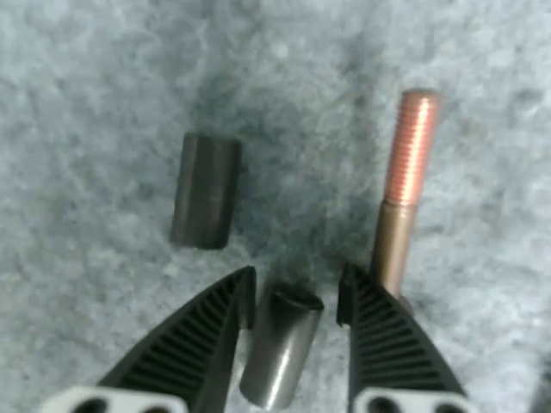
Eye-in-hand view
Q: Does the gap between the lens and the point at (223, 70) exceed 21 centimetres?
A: No.
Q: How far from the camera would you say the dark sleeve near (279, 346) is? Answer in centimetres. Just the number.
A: 11.8
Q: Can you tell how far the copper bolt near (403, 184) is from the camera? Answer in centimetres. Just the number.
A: 10.3
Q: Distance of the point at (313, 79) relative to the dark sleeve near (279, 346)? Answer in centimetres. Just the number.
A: 8.3
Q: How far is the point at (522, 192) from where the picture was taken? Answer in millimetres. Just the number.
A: 119
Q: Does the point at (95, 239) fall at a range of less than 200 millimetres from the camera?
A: Yes.
